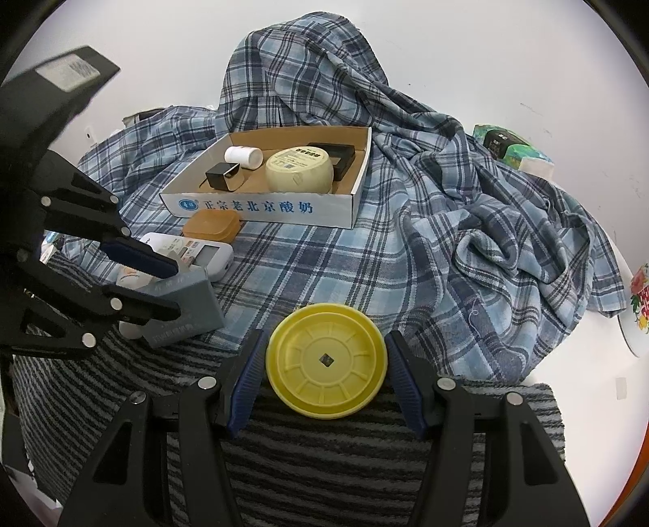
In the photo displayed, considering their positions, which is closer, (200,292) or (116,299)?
(116,299)

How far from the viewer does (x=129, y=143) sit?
0.35 metres

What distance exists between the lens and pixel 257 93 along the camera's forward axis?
30.6 cm

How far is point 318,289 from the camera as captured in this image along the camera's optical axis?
0.19 metres

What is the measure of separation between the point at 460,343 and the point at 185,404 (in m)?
0.17

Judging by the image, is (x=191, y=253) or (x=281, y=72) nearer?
(x=191, y=253)

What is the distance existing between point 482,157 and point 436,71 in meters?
0.24

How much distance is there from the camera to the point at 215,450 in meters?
0.05

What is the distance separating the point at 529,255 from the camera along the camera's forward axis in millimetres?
158

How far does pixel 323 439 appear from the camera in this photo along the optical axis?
9.3 cm

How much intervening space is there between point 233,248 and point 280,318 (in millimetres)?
96

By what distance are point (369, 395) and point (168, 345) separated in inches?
5.74

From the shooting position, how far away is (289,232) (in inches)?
9.44

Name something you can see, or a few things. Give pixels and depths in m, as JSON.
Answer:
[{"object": "black flat box", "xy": [337, 156], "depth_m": 0.308}, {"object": "grey box", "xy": [187, 312], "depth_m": 0.150}, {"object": "yellow lid", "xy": [327, 361], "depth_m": 0.116}]

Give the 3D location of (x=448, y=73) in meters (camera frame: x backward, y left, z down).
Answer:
(-0.312, -0.233, -0.369)

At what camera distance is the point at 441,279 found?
0.529 ft

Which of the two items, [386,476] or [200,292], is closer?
[386,476]

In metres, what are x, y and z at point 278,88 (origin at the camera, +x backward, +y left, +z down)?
(-0.286, 0.066, -0.264)
